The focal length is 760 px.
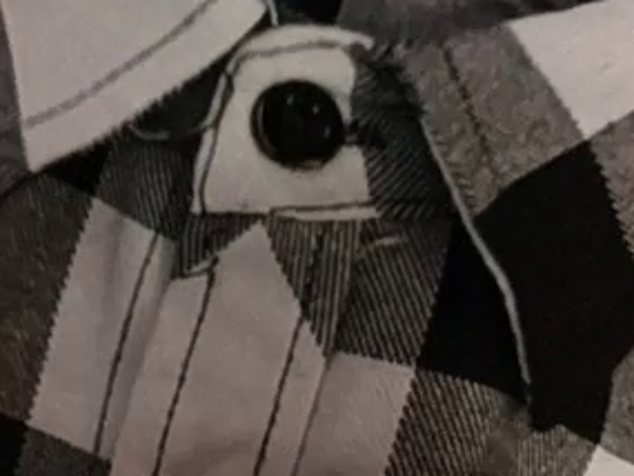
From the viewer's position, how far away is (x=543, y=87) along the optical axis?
4.09 inches

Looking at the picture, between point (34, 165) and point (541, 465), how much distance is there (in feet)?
0.273

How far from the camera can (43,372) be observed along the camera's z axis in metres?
0.102

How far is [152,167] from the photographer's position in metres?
0.102

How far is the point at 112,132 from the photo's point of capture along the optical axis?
9.9 cm

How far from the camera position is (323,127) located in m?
0.101

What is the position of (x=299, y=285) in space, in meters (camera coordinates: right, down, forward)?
(-0.002, 0.006, 0.101)

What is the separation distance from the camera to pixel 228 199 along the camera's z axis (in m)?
0.101

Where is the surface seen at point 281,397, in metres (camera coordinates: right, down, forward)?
(-0.005, 0.021, 0.099)

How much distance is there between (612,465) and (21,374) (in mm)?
94

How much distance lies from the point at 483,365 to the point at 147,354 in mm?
45

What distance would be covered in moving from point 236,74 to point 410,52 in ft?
0.078

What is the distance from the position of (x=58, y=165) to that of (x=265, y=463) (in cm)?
4.9

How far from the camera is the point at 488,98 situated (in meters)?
0.100

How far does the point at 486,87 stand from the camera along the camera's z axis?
10.1 centimetres

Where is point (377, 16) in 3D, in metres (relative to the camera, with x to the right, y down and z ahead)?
(0.009, -0.034, 0.114)

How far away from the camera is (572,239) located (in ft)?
0.337

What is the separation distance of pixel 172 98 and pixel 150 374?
0.038 meters
